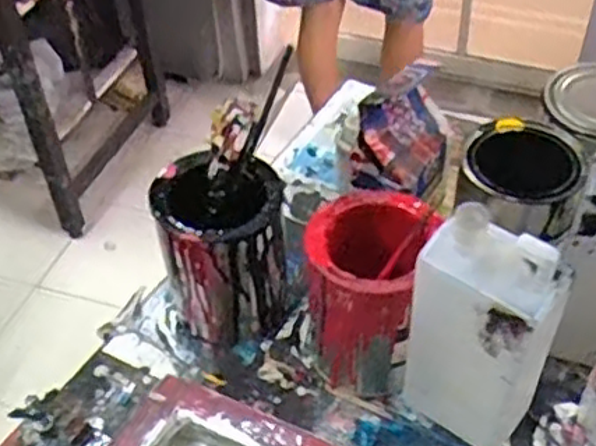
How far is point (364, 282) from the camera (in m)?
0.615
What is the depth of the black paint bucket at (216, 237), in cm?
70.6
